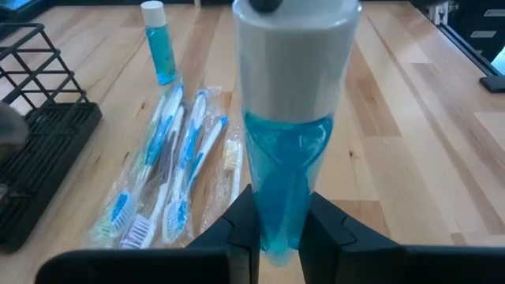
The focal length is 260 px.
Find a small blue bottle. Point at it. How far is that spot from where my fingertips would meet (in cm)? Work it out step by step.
Where the fingertips would meet: pixel (277, 189), depth ≈ 11.0 cm
Small blue bottle: pixel (153, 12), depth ≈ 26.4 cm
Forward = object depth − fingertip depth = 26.4 − 11.0 = 15.4 cm
Right of the fingertips ≈ -11.5 cm
Down from the fingertips ≈ -15.7 cm
Total distance = √(forward² + right² + down²) = √(15.4² + (-11.5)² + (-15.7)²) = 24.8 cm
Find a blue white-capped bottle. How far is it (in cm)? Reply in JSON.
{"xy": [295, 32], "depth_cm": 3.8}
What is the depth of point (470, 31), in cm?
51.8
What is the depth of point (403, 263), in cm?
3.8
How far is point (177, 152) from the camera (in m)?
0.225
